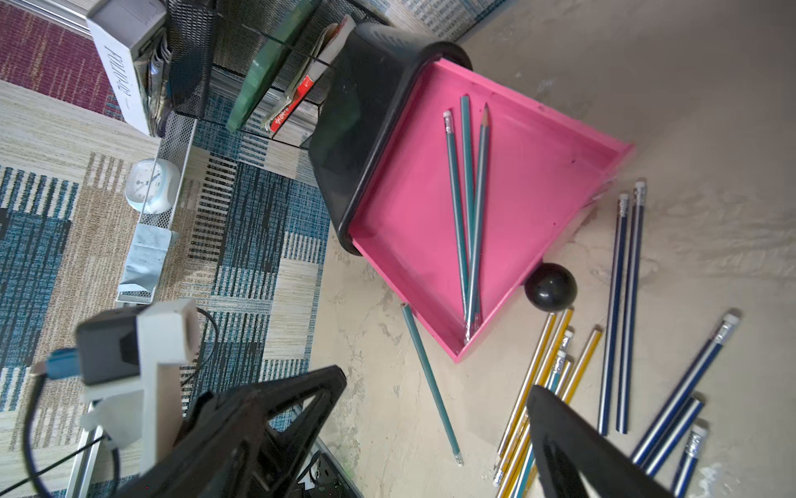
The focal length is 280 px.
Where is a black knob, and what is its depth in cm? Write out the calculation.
Pixel: (551, 287)
Edges: (536, 306), (567, 270)
Size in the image = √((567 - 536)² + (306 - 270)²) = 48 px
Physical size ≈ 2.9 cm
Depth = focal length · physical size / size in the image = 280 · 2.9 / 48 = 16.9 cm
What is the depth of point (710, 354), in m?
0.190
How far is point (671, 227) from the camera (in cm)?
22.0
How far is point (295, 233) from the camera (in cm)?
80.5
